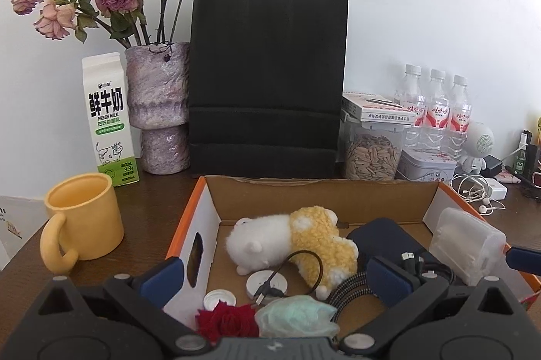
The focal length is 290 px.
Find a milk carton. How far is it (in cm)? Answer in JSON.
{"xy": [103, 71], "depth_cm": 38.1}
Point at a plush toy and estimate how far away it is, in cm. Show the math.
Pixel: (261, 243)
Edge pixels: (234, 226), (356, 264)
Span in pixels = sqrt((356 - 234)**2 + (264 - 226)**2) = 128 px
Actual span ~ 13.0 cm
Depth = focal length * actual span / span in pixels = 290 * 13.0 / 128 = 29.5 cm
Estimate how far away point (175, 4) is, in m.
0.456
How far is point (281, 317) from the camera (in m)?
0.181
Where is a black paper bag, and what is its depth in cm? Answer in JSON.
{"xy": [267, 55], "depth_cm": 42.2}
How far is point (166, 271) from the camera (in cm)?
11.2
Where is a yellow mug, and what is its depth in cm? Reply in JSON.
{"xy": [84, 223], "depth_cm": 27.0}
